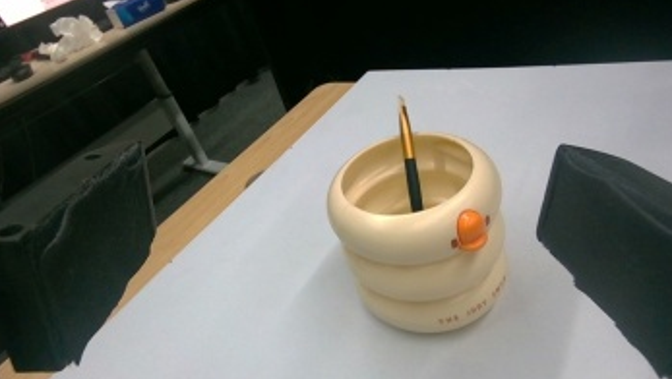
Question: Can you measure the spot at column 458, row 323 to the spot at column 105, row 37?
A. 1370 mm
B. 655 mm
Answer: A

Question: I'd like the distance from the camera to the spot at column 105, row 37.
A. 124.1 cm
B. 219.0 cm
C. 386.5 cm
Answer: A

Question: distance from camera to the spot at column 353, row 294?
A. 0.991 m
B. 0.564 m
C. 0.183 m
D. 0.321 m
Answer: D

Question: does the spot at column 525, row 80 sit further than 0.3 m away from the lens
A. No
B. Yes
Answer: B

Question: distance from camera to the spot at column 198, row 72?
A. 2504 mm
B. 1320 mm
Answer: A

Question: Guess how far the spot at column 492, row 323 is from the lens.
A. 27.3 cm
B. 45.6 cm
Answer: A

